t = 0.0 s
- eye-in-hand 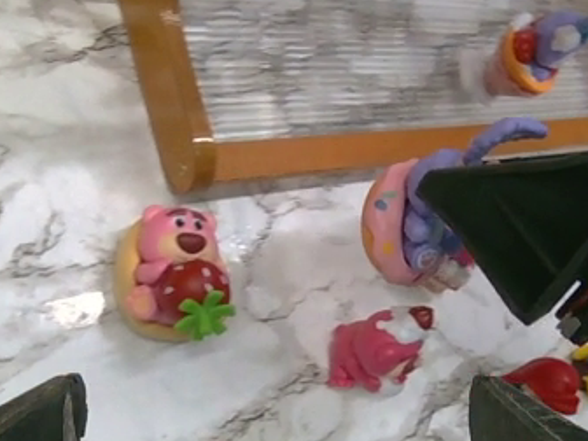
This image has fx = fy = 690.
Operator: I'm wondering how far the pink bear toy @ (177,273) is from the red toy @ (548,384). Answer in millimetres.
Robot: about 236 millimetres
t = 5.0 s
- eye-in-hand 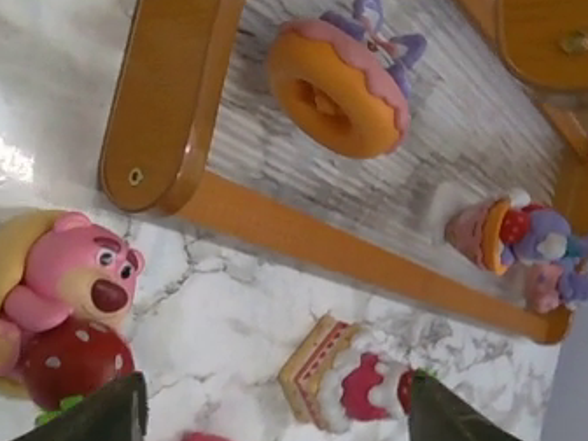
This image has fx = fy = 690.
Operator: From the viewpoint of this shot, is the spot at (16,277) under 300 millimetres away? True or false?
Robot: true
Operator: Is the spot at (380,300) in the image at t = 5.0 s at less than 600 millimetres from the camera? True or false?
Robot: true
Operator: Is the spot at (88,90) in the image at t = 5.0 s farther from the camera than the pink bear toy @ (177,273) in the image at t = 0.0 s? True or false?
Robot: false
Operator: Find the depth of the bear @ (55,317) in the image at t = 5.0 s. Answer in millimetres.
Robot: about 192 millimetres
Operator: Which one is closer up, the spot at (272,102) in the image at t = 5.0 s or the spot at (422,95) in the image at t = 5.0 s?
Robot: the spot at (272,102) in the image at t = 5.0 s
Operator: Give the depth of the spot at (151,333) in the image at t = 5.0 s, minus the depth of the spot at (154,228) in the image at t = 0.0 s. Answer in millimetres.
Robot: -41 millimetres
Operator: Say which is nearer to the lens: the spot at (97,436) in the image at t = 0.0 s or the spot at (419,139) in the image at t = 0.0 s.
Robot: the spot at (97,436) in the image at t = 0.0 s
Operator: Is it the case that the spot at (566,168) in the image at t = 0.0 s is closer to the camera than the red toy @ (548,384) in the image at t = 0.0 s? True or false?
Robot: true
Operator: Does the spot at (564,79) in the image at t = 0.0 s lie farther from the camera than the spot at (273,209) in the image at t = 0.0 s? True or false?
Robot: true
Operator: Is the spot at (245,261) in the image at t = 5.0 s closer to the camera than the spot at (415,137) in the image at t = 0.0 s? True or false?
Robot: true
